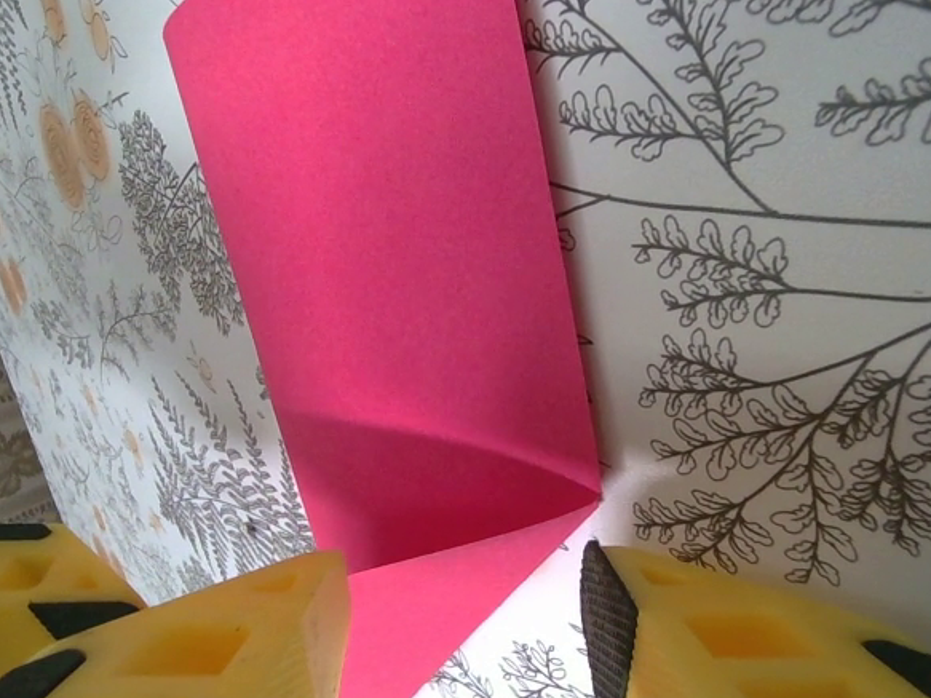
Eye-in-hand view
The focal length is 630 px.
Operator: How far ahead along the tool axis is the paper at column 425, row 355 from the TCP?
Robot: 3.0 cm or so.
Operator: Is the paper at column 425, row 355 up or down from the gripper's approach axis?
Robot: The gripper should go up.
